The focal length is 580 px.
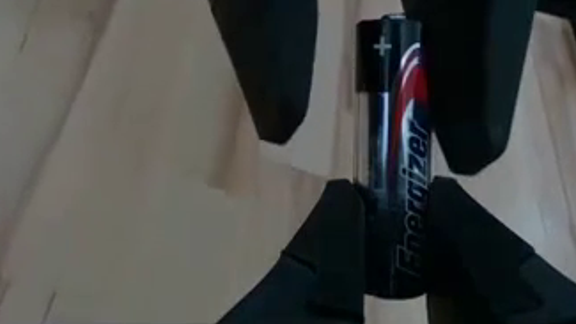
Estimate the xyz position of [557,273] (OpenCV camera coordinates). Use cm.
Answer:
(3.3, 1.3, 6.9)

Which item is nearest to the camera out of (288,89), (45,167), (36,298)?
(288,89)

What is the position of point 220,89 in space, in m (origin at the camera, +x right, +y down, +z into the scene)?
(-0.036, -0.039, 0.311)

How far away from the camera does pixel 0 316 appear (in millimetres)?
219

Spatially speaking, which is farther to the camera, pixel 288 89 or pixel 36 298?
pixel 36 298

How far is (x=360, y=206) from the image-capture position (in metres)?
0.093

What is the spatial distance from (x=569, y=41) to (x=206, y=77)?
0.374 metres

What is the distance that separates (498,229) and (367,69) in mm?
35

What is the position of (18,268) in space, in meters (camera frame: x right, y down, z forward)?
(-0.101, 0.039, 0.228)

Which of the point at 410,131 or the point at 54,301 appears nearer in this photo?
the point at 410,131

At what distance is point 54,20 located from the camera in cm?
28.7

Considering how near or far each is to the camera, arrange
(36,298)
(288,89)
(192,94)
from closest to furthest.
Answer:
(288,89), (36,298), (192,94)

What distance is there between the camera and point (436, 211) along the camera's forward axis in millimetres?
90

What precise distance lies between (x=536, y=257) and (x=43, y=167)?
22.2 cm

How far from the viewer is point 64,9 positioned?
0.960 ft

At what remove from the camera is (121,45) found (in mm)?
297

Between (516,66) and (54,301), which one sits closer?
(516,66)

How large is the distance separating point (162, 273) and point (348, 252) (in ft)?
0.614

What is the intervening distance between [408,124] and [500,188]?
299 millimetres

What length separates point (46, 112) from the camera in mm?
263

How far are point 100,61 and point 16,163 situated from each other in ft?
0.222

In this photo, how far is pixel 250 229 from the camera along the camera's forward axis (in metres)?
0.279

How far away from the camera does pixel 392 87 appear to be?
98 mm
